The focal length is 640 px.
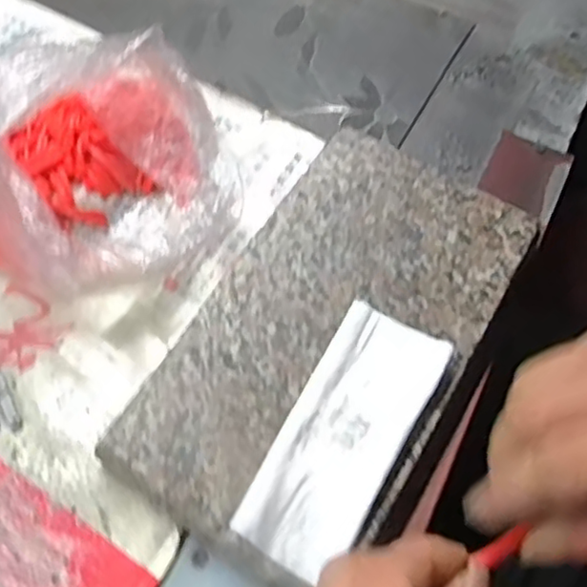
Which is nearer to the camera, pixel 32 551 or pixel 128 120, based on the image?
pixel 32 551

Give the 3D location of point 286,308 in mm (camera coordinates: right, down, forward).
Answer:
(-4, 8, 349)

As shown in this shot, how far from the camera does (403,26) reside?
19.22 inches

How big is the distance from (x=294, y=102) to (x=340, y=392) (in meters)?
0.22

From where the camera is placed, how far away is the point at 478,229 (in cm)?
38.0

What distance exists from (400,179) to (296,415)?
0.16 m

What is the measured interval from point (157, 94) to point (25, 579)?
0.28m

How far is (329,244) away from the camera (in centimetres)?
36.8

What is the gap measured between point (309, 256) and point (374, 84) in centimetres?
16.7

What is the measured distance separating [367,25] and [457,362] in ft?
0.92

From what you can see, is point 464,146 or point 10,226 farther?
point 464,146

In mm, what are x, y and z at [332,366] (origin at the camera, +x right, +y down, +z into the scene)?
(19, 37, 330)

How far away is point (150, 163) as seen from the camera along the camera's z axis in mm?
385

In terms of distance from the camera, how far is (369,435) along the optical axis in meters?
0.32

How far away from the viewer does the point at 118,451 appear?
0.31 metres

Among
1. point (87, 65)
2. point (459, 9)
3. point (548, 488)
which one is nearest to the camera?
point (548, 488)

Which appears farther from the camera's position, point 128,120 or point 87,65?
point 128,120

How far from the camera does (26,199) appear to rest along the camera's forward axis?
0.31 metres

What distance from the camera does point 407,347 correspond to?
1.101 feet

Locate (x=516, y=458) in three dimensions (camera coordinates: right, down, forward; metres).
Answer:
(0.074, 0.054, 0.226)

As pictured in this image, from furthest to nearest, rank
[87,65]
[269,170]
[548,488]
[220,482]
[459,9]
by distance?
1. [459,9]
2. [269,170]
3. [87,65]
4. [220,482]
5. [548,488]

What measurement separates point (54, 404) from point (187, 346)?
0.262ft

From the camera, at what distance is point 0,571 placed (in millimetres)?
303
